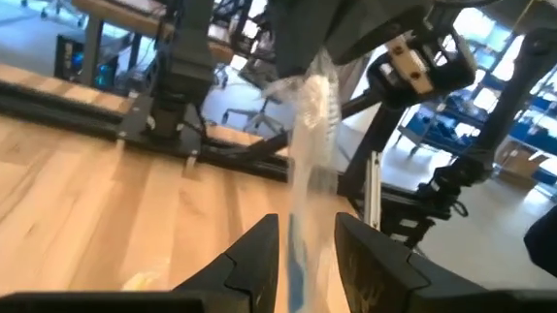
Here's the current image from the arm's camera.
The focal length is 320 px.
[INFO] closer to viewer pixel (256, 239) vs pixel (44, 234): pixel (256, 239)
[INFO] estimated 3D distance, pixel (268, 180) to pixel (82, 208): 29.2 centimetres
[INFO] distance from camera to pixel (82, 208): 34.2 centimetres
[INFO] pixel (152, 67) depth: 46.1 centimetres
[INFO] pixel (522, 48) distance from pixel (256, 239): 78.8 centimetres
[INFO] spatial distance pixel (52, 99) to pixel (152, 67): 17.4 centimetres
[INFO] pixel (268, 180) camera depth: 55.7 centimetres
